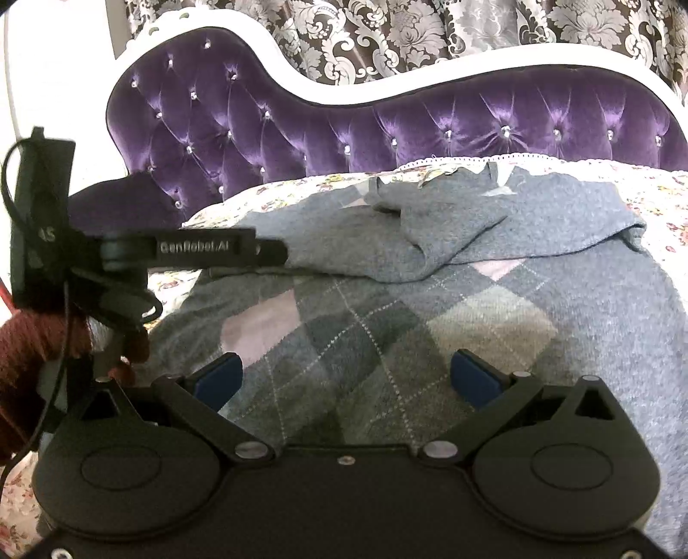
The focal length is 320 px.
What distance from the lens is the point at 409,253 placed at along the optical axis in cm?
23.2

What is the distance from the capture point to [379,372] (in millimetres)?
138

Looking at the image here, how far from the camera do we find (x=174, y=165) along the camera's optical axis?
1.939 ft

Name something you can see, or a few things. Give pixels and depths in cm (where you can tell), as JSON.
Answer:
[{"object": "dark red sleeve", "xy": [25, 357]}, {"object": "grey argyle sweater", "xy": [386, 308], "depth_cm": 17.6}, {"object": "floral bedspread", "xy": [301, 188], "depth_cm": 47.1}, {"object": "purple tufted headboard", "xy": [301, 128], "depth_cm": 55.4}]

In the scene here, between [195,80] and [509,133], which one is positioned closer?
[509,133]

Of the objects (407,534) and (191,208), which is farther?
(191,208)

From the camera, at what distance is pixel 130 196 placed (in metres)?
0.543

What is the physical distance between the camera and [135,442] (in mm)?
50

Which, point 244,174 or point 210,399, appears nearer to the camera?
point 210,399

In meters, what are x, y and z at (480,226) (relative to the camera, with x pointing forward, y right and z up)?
(0.241, 0.107, 0.045)

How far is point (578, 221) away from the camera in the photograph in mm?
207

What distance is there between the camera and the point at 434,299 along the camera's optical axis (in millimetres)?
172

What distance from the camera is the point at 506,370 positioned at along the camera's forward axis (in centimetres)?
11.6

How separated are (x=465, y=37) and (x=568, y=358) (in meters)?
0.515

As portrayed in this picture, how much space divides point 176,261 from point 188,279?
209 mm

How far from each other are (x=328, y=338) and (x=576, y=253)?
0.172 metres

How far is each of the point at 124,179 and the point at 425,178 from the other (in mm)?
614

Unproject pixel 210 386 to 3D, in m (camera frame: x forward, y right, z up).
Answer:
(0.097, -0.046, -0.035)
